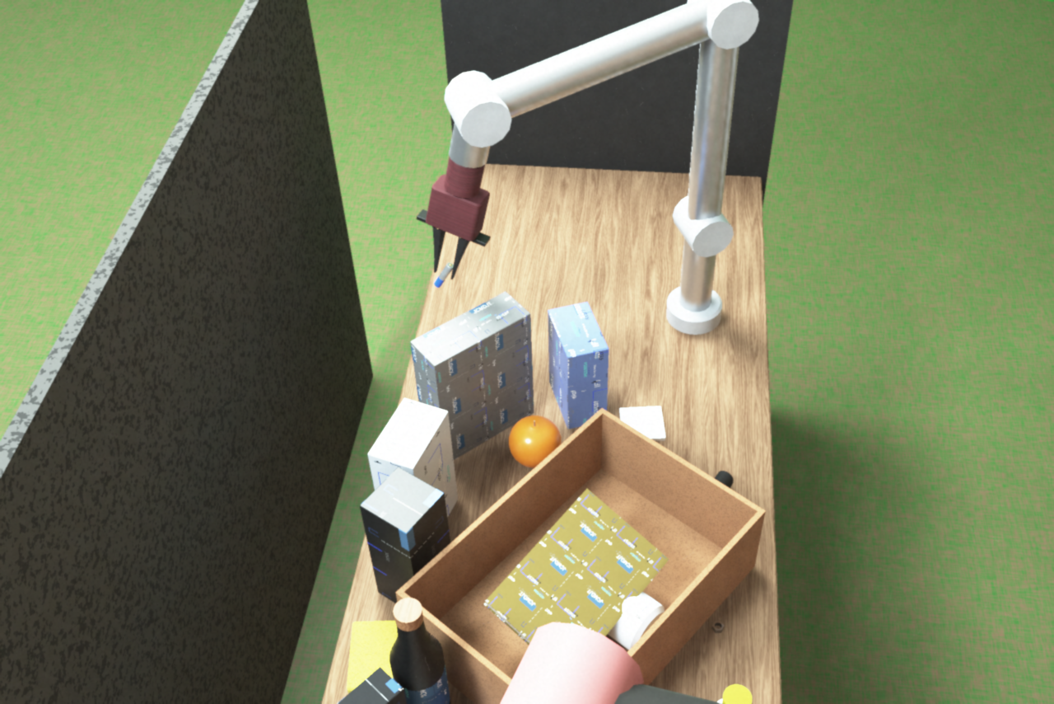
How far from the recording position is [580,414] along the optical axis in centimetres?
168.2

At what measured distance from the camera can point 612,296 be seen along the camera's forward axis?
1894 mm

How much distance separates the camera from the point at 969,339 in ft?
8.740

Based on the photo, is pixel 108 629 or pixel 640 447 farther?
pixel 640 447

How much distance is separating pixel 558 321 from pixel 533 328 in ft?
0.687

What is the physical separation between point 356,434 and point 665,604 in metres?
1.166

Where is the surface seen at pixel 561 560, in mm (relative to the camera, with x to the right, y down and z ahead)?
(42, 254, 1426)

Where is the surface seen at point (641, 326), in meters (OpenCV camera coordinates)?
(0.179, -0.039, 1.843)

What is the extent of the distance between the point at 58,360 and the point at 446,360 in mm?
488

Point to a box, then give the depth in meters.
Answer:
(577, 363), 1.605 meters

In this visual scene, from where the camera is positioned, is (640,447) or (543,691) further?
(640,447)

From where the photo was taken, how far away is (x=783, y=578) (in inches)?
87.95

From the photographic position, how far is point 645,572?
1.436 meters

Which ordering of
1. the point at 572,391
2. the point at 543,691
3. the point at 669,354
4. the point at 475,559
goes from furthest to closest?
the point at 669,354
the point at 572,391
the point at 475,559
the point at 543,691

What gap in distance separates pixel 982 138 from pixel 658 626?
2338 millimetres

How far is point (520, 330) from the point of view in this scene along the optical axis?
62.49 inches

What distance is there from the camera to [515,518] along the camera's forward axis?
1508 mm

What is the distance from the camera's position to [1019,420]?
8.178ft
